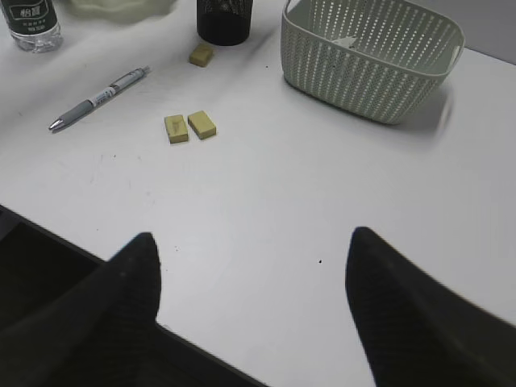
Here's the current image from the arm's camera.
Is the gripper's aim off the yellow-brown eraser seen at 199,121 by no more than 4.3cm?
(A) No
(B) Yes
(A) No

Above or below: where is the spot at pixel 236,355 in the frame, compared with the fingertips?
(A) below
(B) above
(A) below

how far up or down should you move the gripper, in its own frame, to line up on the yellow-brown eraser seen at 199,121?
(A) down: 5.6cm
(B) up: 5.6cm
(A) down: 5.6cm

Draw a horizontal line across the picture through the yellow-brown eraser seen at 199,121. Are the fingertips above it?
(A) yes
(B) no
(B) no

